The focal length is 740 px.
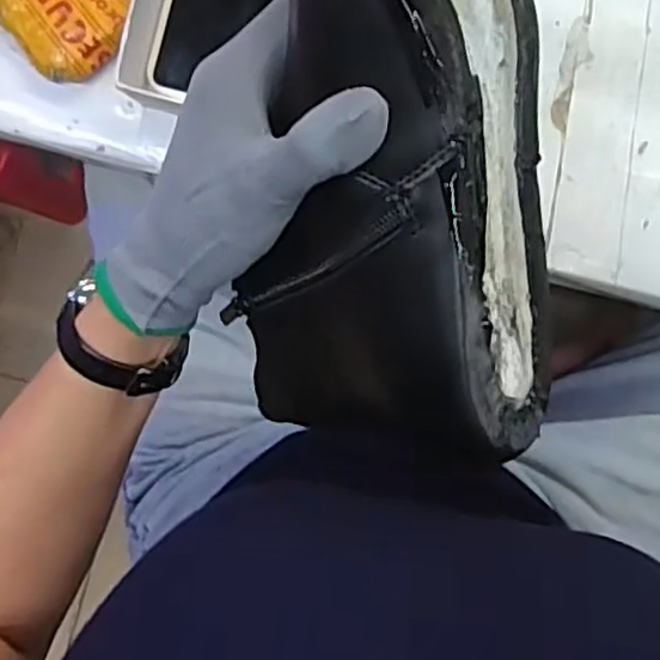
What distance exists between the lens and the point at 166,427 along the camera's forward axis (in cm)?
55.3

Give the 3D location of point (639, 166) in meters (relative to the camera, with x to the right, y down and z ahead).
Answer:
(0.201, -0.107, 0.456)

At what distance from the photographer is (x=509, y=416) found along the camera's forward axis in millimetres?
267

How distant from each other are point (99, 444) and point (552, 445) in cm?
34.6

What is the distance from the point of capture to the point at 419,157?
9.21 inches

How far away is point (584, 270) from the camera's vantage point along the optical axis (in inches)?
18.37

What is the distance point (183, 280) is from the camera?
28.1cm

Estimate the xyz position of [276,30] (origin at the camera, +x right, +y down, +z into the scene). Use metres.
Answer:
(-0.019, -0.110, 0.255)

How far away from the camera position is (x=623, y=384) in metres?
0.576

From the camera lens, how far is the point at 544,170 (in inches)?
18.16

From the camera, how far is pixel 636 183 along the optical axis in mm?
457

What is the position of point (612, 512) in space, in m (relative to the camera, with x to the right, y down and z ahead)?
(0.199, 0.119, 0.545)

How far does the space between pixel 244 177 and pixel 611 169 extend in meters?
0.299

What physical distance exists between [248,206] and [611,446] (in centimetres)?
38.7

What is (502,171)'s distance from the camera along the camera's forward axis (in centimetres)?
25.3

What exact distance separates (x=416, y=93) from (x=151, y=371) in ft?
0.525
